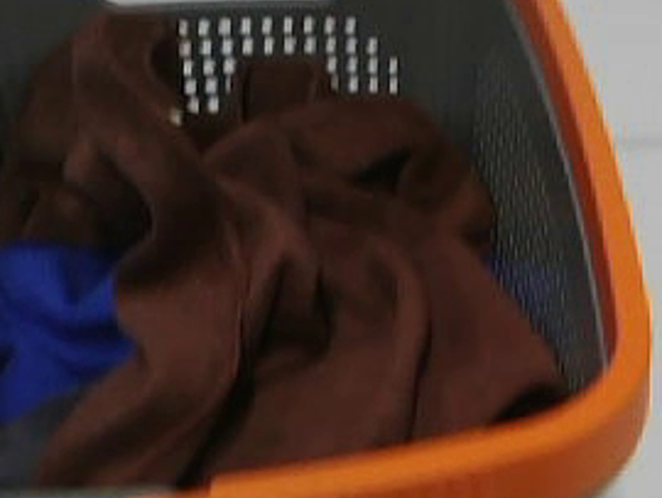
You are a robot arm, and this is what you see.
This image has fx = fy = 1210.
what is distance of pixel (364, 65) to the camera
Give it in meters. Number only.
0.615
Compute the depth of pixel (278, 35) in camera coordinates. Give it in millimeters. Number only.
608
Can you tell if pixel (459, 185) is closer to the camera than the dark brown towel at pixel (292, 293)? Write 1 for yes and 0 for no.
0
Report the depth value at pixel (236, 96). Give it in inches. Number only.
23.9
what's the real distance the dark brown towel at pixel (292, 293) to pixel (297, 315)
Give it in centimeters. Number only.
0.8
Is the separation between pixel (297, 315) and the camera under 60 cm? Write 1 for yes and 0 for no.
1
